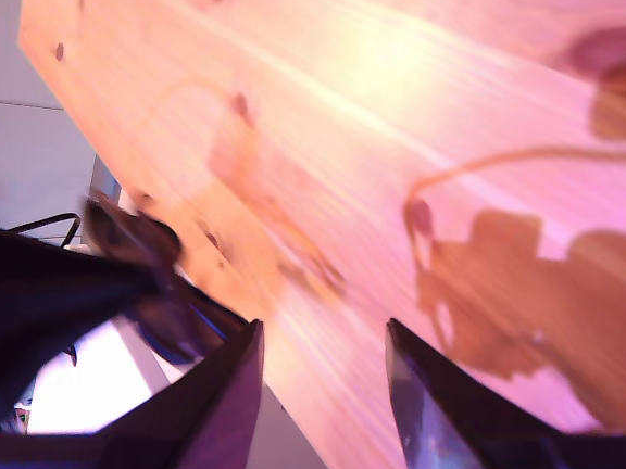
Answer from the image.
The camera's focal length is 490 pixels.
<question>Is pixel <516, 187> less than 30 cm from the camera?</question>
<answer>yes</answer>
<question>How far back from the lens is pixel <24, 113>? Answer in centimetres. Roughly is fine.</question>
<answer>The depth is 154 cm.</answer>
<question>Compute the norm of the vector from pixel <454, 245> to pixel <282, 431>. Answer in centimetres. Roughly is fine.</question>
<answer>Straight line: 17 cm.</answer>
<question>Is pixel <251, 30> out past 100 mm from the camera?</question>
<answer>yes</answer>
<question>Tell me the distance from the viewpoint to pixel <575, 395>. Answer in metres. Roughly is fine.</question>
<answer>0.18 m, roughly.</answer>
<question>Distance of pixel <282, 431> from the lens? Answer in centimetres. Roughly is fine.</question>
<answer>Estimated at 30 cm.</answer>
